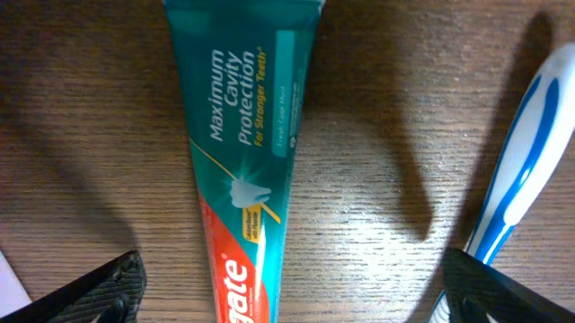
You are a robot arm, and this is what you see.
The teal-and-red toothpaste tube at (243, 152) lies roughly 46mm from the fingertips.
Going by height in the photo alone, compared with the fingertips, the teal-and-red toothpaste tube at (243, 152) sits higher.
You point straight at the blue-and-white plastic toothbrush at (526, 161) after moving 66mm to the right and 38mm up.
